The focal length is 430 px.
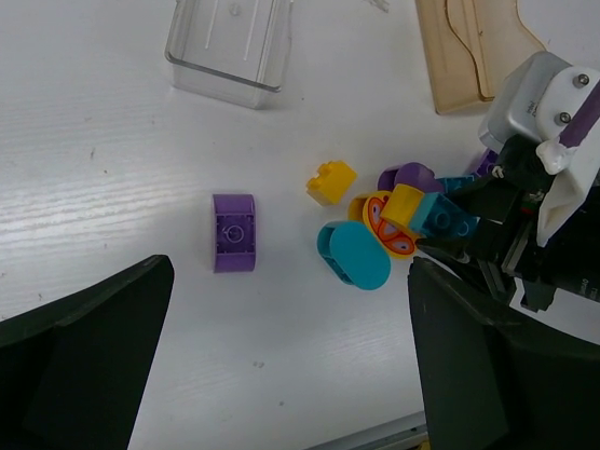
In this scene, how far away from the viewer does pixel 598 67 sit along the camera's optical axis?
0.46 metres

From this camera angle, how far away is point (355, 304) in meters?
0.38

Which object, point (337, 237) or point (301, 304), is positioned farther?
point (301, 304)

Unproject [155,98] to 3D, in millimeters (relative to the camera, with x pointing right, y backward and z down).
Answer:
(-112, -327, -98)

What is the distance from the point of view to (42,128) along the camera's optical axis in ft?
1.00

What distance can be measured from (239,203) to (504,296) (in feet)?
0.64

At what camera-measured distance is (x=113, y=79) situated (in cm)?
31.8

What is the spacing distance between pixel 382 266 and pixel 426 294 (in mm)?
234

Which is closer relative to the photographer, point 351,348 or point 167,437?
point 167,437

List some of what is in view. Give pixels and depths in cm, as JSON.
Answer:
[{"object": "bricks", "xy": [357, 256], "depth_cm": 34.5}]

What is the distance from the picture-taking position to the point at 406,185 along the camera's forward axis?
13.37 inches

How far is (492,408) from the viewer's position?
0.253 ft

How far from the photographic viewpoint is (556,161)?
0.17 metres

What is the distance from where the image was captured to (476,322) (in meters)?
0.09

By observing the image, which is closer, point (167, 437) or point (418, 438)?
point (167, 437)

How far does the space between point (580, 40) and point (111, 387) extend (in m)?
0.55

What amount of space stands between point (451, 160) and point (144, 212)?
0.28 m

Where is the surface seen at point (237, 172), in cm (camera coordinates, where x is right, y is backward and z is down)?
(-5.1, -34.7, -4.3)
